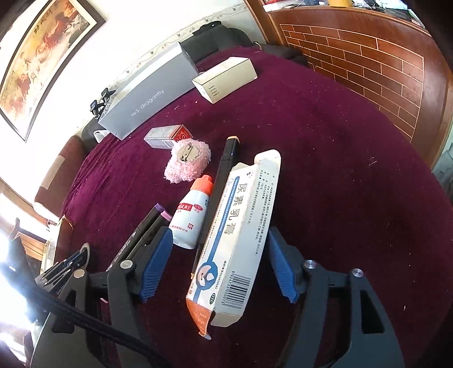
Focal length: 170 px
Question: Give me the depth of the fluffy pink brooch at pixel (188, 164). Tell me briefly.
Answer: 179mm from the camera.

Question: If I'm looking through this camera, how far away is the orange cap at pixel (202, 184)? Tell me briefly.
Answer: Depth: 157mm.

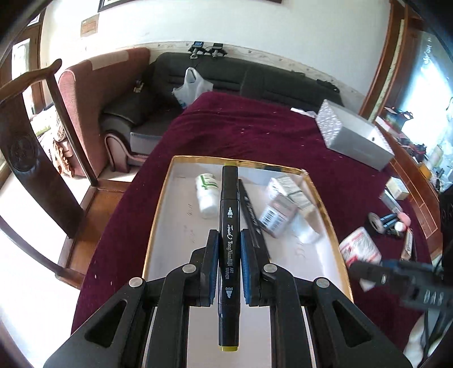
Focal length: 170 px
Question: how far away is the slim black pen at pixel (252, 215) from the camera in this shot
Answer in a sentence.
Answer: It's roughly 230mm from the lens.

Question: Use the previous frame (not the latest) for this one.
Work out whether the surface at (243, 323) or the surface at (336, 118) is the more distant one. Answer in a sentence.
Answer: The surface at (336, 118), it's more distant.

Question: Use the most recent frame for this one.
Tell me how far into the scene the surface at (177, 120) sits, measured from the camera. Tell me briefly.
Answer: Roughly 389mm.

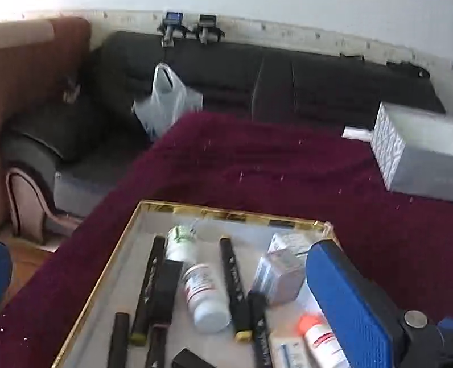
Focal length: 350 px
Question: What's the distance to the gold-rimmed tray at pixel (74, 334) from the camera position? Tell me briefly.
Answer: Roughly 215mm from the viewpoint.

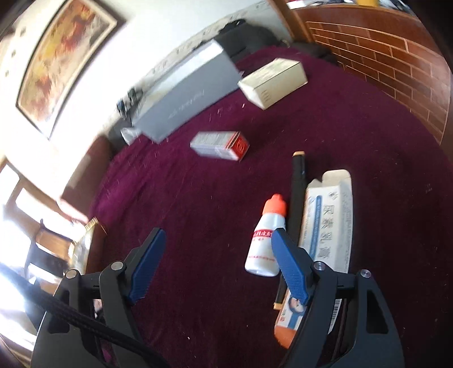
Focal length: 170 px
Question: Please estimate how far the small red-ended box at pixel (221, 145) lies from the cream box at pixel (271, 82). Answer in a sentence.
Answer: They're about 132mm apart.

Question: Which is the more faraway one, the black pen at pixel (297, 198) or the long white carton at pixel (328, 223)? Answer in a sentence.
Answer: The black pen is further.

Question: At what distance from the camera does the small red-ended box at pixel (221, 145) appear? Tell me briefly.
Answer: Around 220mm.

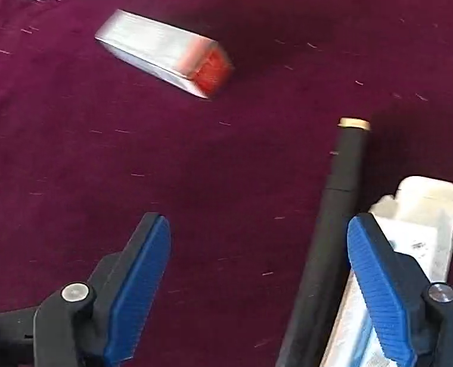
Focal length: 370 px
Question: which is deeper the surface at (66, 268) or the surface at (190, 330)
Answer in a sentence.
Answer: That would be the surface at (66, 268).

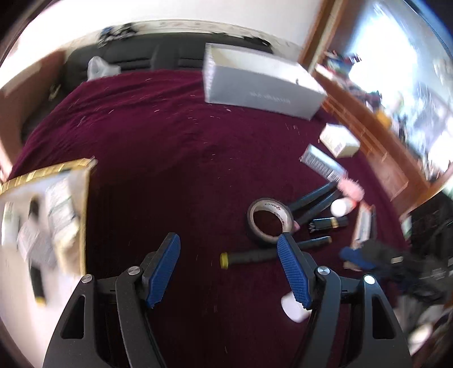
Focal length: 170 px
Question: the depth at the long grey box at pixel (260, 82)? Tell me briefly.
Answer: About 299mm.

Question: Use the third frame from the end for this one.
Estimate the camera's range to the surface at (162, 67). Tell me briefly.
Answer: Roughly 1282mm.

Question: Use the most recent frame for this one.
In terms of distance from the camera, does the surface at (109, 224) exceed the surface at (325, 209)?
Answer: no

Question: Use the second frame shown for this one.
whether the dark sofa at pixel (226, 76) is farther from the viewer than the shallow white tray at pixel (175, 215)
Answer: yes

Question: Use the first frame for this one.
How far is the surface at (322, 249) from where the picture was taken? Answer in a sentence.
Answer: The surface at (322, 249) sits about 95mm away.

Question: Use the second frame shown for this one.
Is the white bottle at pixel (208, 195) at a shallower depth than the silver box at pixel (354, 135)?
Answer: yes

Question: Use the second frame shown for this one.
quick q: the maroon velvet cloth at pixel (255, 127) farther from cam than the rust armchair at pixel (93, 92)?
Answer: no

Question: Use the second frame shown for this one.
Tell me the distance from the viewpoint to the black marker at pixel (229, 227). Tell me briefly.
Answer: Looks like 111mm.

